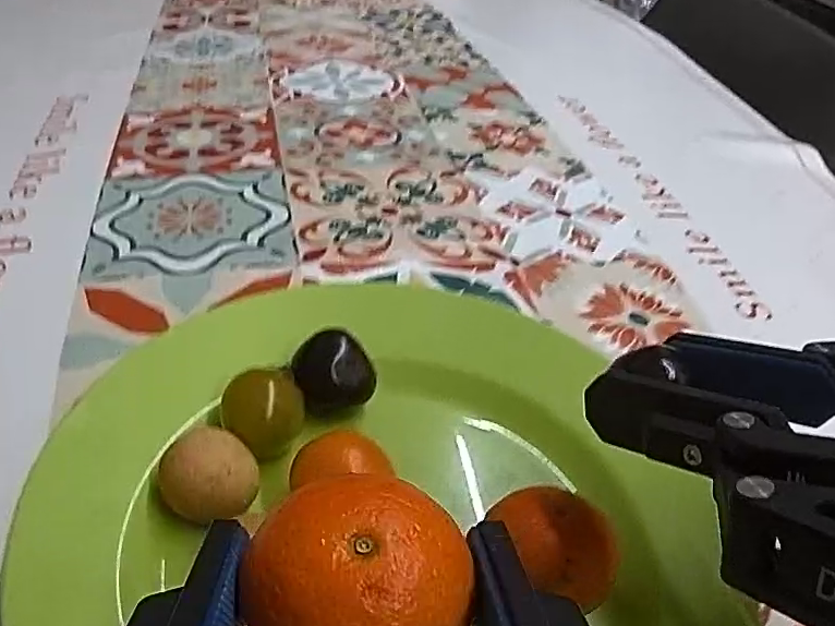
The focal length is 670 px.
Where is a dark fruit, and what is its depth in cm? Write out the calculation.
Location: (330, 366)
Endpoints: (314, 335), (351, 408)
Span in the image = √((351 - 314)² + (408 - 335)²) = 82 px
True span ≈ 2.6 cm
Depth = focal length × true span / span in the image = 670 × 2.6 / 82 = 21.2 cm
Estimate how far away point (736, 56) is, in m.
0.598
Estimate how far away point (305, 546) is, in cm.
9.6
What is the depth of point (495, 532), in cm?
11.1
